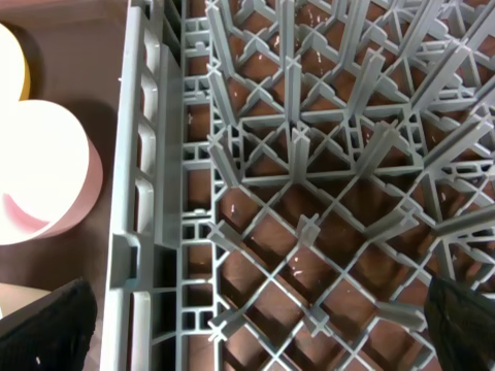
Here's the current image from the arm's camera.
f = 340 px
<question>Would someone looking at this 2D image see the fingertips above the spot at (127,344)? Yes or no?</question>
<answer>Yes.</answer>
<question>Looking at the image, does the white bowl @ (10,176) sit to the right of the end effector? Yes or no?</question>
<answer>no</answer>
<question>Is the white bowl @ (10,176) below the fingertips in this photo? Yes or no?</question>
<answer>No.</answer>
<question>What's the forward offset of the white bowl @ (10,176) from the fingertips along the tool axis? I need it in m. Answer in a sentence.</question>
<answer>Measured along the approach axis, the fingertips are short of the white bowl @ (10,176) by 0.200 metres.</answer>
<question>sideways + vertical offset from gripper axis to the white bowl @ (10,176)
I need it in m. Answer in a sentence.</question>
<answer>In the gripper frame, pointing the fingers straight at the white bowl @ (10,176) calls for a shift of 0.219 metres left and 0.046 metres down.</answer>
